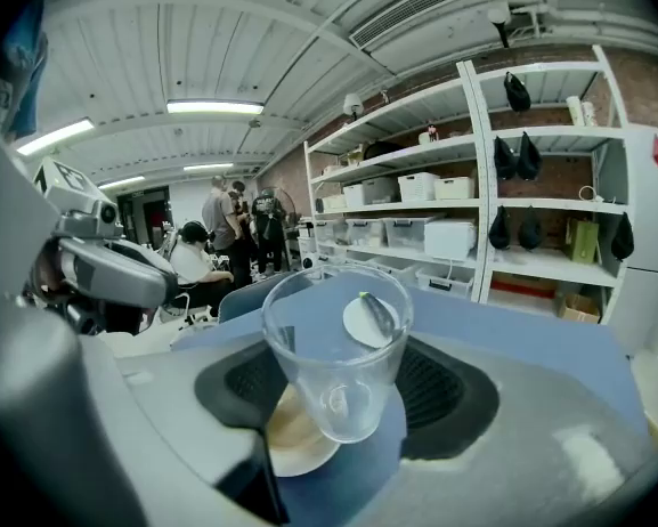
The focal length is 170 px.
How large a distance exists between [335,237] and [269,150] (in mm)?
3769

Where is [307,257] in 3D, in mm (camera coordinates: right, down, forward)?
(-328, -93, 2608)

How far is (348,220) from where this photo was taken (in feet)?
5.683

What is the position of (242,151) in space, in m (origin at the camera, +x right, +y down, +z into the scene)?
(-2.269, -2.810, 3.690)

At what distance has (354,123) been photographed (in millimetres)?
1327

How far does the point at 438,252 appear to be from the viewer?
3.523 ft

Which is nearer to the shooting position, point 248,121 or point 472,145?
point 472,145

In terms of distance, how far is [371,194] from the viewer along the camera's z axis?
58.91 inches

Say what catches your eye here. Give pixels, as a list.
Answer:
- glass (341, 350)

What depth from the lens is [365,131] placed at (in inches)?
58.82

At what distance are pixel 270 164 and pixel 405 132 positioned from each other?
3.833m

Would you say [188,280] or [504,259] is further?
[188,280]

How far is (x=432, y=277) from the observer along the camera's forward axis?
113.9cm

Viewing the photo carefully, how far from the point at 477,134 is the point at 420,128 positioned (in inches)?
36.42

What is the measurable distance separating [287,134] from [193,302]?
372.2cm

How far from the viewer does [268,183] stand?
4.781m

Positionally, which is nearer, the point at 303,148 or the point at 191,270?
the point at 191,270

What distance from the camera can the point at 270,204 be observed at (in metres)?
2.557
